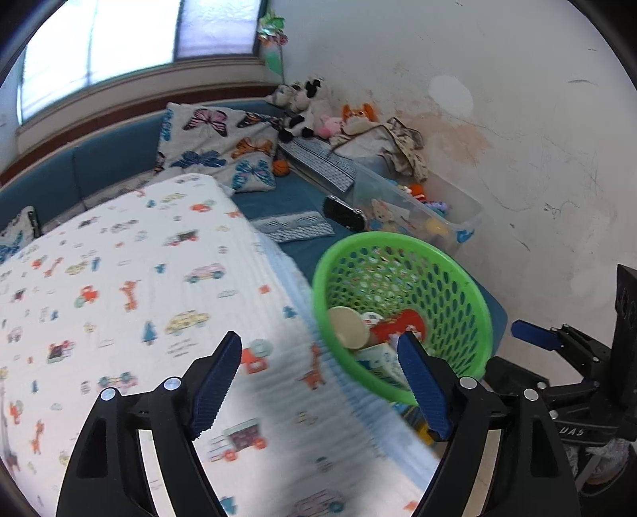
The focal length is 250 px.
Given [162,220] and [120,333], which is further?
[162,220]

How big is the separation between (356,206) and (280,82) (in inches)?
47.23

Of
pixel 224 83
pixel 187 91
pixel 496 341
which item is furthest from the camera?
pixel 224 83

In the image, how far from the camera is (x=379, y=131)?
85.4 centimetres

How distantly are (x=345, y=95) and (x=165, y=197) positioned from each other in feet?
3.473

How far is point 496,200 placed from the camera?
674mm

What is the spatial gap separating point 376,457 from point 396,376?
0.154 m

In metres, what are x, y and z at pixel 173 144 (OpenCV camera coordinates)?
(-0.639, -0.558, 0.842)

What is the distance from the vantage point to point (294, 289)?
29.1 cm

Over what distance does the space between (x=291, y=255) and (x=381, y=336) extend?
0.461 m

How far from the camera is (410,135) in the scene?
0.805m

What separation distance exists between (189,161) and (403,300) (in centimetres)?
101.1

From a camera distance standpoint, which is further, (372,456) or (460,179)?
(460,179)

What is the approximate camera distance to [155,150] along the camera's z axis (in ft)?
2.818

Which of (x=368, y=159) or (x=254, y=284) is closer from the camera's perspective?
(x=254, y=284)

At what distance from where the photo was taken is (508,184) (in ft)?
2.004

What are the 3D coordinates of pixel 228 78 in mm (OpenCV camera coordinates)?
(-677, -1461, 1344)

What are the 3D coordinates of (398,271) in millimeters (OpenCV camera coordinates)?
(144, 1, 425)

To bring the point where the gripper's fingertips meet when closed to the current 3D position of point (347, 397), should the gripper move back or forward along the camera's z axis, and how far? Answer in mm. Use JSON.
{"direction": "forward", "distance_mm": 78}

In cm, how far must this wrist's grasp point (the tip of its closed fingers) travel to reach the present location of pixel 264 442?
12.7

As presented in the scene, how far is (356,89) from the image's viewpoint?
943 mm

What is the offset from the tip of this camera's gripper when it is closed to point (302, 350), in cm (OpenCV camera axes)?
(-1.5, 4.5, 10.7)

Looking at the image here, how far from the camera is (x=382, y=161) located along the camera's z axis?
2.736 feet

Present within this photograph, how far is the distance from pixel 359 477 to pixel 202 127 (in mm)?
1225

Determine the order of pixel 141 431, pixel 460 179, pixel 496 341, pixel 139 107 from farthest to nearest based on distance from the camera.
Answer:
pixel 139 107
pixel 460 179
pixel 496 341
pixel 141 431

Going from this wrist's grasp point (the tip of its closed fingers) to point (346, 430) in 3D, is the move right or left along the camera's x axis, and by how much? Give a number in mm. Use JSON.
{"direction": "right", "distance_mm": 26}

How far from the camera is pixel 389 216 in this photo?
0.763 metres
